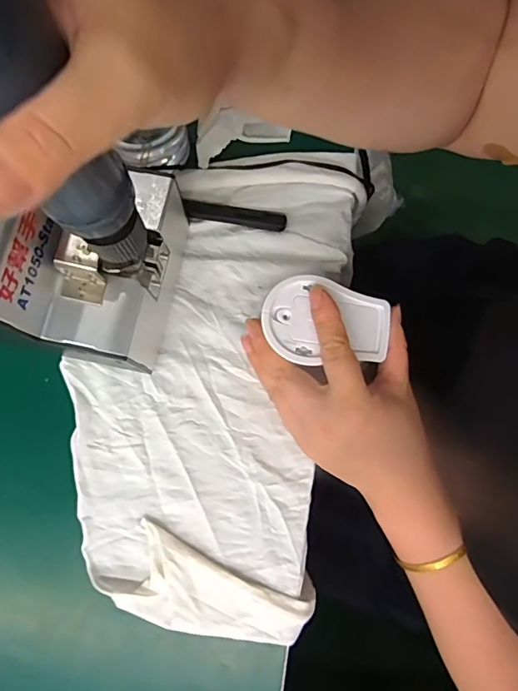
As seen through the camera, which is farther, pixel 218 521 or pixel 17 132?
pixel 218 521

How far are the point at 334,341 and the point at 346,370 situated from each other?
0.066 feet

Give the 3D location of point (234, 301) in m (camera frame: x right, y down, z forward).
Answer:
(-0.020, -0.035, 0.378)

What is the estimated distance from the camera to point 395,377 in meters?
0.327

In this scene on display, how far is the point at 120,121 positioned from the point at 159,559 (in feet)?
0.963

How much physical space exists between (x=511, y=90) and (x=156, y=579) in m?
0.385

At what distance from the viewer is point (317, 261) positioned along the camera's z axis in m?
0.382

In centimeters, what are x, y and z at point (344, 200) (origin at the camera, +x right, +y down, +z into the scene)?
(7.1, -12.1, 39.2)

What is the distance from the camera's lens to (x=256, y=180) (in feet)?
1.260

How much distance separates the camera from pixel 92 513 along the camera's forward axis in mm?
347

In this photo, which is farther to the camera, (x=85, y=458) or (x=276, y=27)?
(x=85, y=458)

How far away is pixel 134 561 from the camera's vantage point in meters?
0.342

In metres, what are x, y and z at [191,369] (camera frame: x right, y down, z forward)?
(-0.053, 0.018, 0.367)

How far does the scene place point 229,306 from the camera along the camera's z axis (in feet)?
1.238

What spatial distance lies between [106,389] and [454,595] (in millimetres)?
286

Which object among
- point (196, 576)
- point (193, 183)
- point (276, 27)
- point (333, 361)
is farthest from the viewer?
point (193, 183)

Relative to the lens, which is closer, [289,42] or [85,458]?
[289,42]

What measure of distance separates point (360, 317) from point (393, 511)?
0.137 meters

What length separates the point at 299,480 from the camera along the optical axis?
1.163ft

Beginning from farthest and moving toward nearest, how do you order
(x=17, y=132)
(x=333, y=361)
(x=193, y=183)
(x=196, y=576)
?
(x=193, y=183)
(x=196, y=576)
(x=333, y=361)
(x=17, y=132)

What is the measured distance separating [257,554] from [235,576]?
0.85 inches

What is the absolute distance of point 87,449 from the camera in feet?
1.166

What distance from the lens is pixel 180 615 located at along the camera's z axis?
1.074 ft
